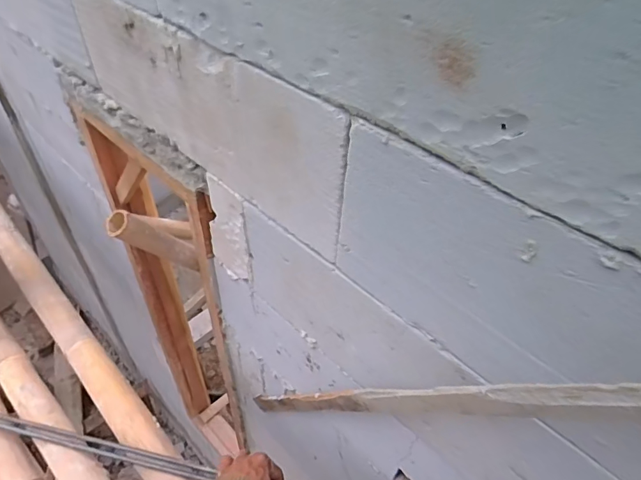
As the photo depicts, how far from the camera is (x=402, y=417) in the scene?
566 millimetres

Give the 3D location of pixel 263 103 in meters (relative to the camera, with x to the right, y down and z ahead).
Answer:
(-0.061, -0.146, 0.463)

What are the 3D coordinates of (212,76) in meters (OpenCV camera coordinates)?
(-0.126, -0.190, 0.508)

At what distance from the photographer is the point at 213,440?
1843mm

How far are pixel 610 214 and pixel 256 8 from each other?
33.7 centimetres

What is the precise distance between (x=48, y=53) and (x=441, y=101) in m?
0.907

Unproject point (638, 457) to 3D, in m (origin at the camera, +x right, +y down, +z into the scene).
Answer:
(0.248, 0.170, 0.340)

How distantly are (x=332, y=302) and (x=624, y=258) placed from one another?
1.141 ft

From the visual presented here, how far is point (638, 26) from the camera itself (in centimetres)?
21.2

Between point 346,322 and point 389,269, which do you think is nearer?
point 389,269

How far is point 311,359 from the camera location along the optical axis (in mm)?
708

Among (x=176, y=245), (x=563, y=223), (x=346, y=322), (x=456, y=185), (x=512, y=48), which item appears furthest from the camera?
(x=176, y=245)

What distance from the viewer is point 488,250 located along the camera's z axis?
0.344 metres

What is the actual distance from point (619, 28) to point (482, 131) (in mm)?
95

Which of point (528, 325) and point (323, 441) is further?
point (323, 441)

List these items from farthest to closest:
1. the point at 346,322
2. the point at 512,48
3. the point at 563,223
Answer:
the point at 346,322, the point at 563,223, the point at 512,48

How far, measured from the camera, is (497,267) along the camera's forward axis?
0.347 metres

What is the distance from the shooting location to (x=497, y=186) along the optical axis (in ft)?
1.020

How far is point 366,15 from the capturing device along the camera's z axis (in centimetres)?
31.9

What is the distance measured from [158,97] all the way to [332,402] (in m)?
0.530

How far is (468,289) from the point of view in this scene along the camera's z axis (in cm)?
38.1

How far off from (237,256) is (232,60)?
331 millimetres

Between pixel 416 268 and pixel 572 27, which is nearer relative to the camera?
pixel 572 27
